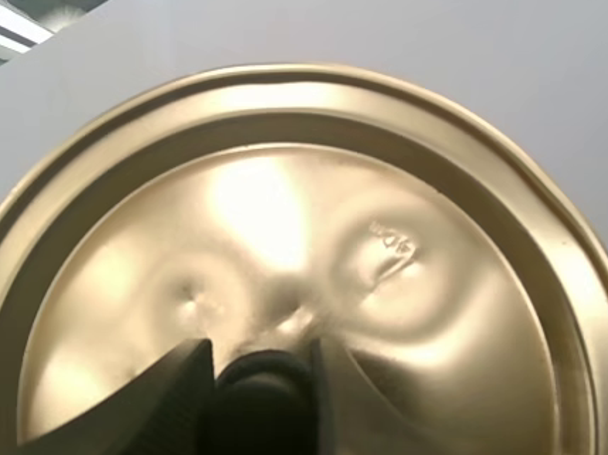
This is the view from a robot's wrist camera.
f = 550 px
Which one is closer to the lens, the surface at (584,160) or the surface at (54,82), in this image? The surface at (54,82).
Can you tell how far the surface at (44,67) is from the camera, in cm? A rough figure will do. About 33 cm.
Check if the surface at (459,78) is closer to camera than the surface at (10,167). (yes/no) No.
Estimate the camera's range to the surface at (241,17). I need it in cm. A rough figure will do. About 34 cm.
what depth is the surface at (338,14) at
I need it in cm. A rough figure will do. About 36 cm.
